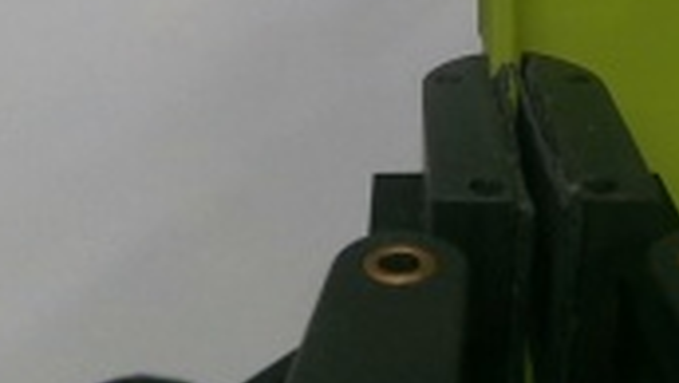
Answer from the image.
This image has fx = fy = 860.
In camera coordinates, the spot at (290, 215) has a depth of 21 cm.
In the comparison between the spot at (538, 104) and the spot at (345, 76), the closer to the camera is the spot at (538, 104).
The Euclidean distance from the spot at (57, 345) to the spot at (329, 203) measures 7 cm.
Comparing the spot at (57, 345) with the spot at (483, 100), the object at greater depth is the spot at (57, 345).
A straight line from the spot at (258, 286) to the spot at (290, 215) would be 2 cm long.
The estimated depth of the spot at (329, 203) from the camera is 21 cm.
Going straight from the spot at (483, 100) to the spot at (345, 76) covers 14 cm.
